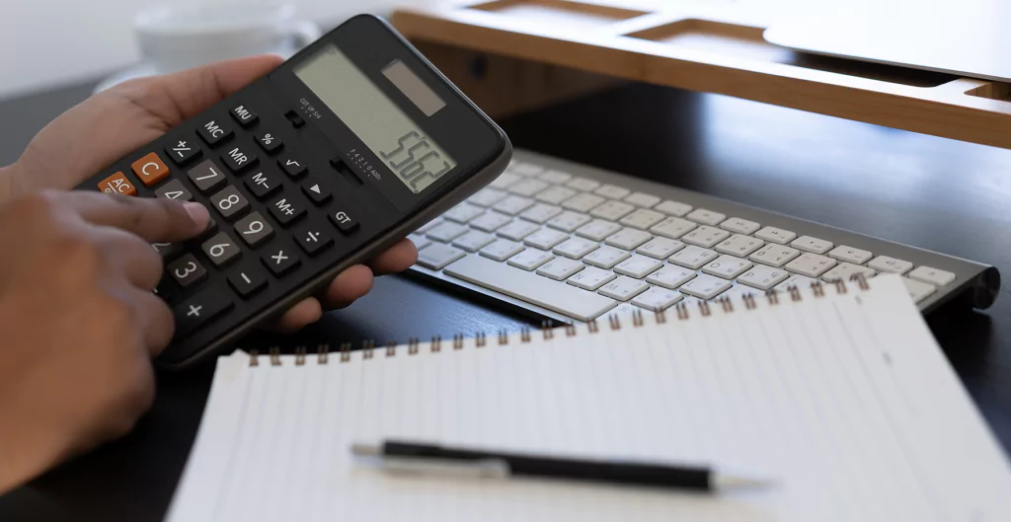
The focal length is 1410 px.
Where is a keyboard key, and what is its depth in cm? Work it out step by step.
Location: (532, 288)
Edges: (447, 267), (611, 308)
Size in the image = √((611 − 447)² + (308 − 267)²) = 169 px
Physical size ≈ 6.7 cm
Depth = focal length × physical size ÷ size in the image = 1410 × 6.7 ÷ 169 = 55.9 cm
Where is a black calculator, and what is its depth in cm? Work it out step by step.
Location: (306, 179)
Edges: (158, 288), (452, 85)
Size in the image = √((452 − 158)² + (288 − 85)²) = 357 px
Physical size ≈ 14.4 cm
Depth = focal length × physical size ÷ size in the image = 1410 × 14.4 ÷ 357 = 56.9 cm
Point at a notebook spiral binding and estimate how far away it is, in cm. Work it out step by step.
Location: (567, 330)
Edges: (254, 364), (866, 289)
Size in the image = √((866 − 254)² + (364 − 289)²) = 617 px
Physical size ≈ 21.8 cm
Depth = focal length × physical size ÷ size in the image = 1410 × 21.8 ÷ 617 = 49.8 cm
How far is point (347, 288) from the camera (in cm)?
54.6
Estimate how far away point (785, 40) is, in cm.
62.9
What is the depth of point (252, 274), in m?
0.539
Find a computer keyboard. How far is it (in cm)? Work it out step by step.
Location: (654, 248)
Edges: (419, 231), (997, 275)
Size in the image = √((997 − 419)² + (275 − 231)²) = 580 px
Physical size ≈ 23.8 cm
Depth = focal length × physical size ÷ size in the image = 1410 × 23.8 ÷ 580 = 57.9 cm
